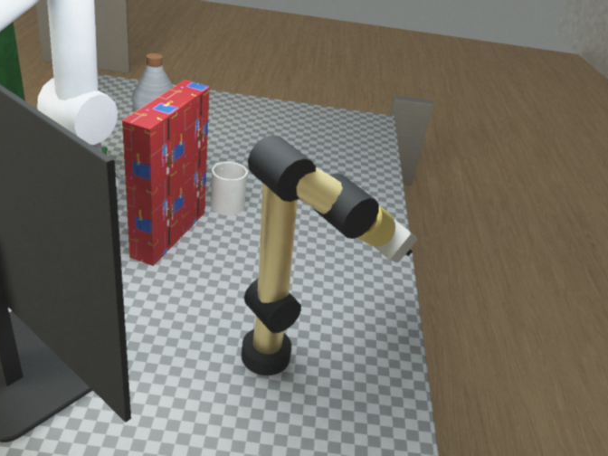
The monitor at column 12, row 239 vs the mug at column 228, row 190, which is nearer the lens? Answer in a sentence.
Of the two, the monitor at column 12, row 239 and the mug at column 228, row 190, the one nearest the camera is the monitor.
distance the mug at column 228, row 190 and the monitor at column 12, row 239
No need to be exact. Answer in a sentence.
The monitor at column 12, row 239 lies at a distance from the mug at column 228, row 190 of about 59 cm.
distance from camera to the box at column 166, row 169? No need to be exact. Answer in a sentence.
The box at column 166, row 169 sits 107 cm from the camera.
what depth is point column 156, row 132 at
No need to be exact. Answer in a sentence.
Point column 156, row 132 lies at roughly 100 cm from the camera.
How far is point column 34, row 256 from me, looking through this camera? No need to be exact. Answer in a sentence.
The range from the camera to point column 34, row 256 is 68 cm.
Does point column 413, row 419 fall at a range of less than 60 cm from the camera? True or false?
false
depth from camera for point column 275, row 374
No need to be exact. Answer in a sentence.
From the viewpoint of this photo, point column 275, row 374 is 96 cm away.
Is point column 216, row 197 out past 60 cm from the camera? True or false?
true
